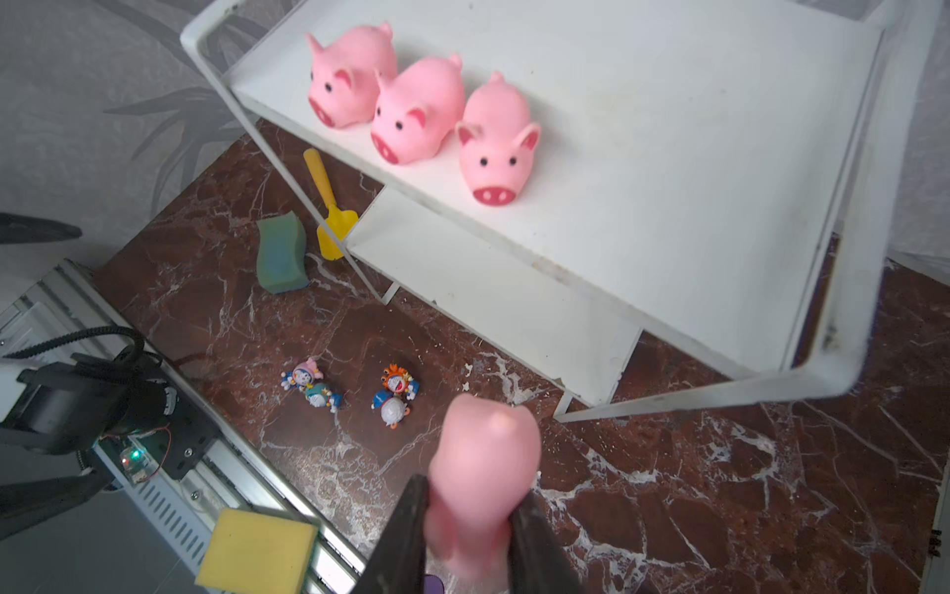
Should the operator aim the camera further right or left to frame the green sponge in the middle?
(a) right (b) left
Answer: b
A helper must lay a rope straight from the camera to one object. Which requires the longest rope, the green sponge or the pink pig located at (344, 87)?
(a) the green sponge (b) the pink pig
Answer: a
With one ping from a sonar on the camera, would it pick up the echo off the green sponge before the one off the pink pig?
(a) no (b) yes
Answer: a
